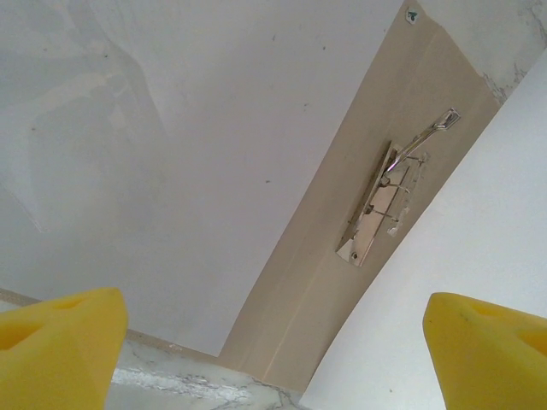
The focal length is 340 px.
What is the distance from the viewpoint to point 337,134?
241 millimetres

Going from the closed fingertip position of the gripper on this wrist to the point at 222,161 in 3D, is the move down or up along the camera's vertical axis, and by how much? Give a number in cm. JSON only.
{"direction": "up", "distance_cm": 5.6}

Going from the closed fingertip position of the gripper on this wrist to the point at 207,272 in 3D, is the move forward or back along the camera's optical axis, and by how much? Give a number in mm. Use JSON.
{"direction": "forward", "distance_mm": 116}

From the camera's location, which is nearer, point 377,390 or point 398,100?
point 398,100

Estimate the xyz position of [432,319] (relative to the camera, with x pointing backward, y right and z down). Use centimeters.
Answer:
(-9.1, 4.4, 3.2)

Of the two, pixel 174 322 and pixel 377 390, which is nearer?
pixel 174 322

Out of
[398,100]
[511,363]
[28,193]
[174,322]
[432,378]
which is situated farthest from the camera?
[432,378]

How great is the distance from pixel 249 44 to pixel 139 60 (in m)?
0.067

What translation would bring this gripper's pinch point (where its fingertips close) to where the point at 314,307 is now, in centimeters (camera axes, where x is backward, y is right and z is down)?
(-15.5, 3.1, 4.8)

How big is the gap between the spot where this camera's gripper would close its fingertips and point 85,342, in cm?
4.8

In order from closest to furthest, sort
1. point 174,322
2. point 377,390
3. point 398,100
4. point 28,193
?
point 28,193 → point 174,322 → point 398,100 → point 377,390

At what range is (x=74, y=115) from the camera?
0.172 m

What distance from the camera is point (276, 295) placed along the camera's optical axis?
234 millimetres

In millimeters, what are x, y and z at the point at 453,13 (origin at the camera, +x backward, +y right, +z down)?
(-280, 153, -161)

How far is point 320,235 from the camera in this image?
0.802 ft

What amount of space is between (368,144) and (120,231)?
182 millimetres

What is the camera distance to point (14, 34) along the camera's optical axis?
15.9 centimetres

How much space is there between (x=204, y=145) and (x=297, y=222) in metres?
0.082

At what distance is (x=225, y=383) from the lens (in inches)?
8.92

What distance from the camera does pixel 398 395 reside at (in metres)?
0.302

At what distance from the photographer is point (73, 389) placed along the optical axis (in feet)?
0.238

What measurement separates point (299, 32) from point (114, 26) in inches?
4.43

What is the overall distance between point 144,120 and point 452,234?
0.279m

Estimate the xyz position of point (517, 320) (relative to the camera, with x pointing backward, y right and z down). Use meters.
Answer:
(-0.073, 0.054, 0.026)

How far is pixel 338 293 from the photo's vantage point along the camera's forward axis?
0.257 metres

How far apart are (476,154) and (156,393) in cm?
32.7
